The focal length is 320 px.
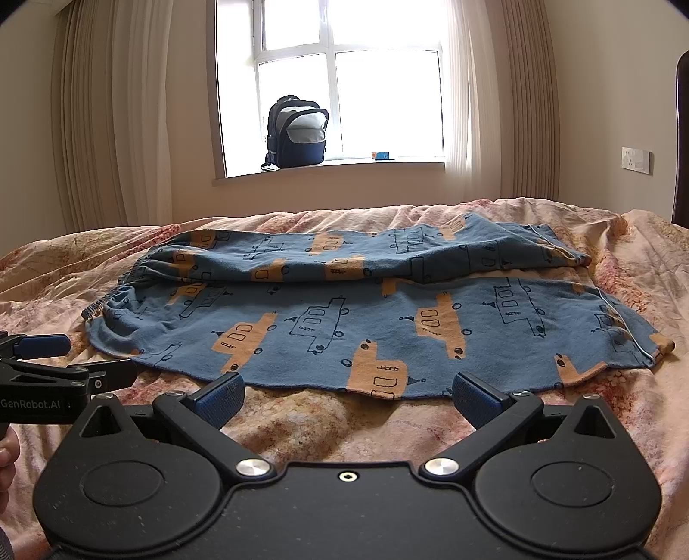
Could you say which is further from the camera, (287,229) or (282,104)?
(282,104)

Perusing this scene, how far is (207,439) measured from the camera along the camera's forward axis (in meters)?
0.062

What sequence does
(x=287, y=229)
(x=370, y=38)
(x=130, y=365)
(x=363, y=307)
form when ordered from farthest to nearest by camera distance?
(x=370, y=38), (x=287, y=229), (x=363, y=307), (x=130, y=365)

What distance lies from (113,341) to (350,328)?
0.229m

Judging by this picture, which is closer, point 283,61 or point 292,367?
point 292,367

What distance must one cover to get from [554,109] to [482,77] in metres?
0.416

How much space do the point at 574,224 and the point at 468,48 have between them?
130.4cm

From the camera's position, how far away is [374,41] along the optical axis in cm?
166.7

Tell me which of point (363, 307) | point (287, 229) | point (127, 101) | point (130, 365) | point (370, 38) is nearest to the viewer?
point (130, 365)

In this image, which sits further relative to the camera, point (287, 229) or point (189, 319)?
point (287, 229)

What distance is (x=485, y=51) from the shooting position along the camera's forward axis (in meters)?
1.096

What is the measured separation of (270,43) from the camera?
1.693 metres

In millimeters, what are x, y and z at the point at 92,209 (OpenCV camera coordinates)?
(-1720, -581, 1469)

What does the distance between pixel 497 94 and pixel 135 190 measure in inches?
79.96

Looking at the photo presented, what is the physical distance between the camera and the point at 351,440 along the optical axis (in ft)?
0.463

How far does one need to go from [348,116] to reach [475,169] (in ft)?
3.256

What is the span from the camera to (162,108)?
130.4cm

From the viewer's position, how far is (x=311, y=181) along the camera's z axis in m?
1.625

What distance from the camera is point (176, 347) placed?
0.224 m

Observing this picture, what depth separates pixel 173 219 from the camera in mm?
1661

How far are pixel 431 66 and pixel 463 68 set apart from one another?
644mm

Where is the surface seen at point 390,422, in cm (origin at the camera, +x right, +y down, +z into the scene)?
(1.7, 6.1, 14.7)

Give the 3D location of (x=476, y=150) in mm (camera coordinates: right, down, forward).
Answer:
(599, -726, 1352)
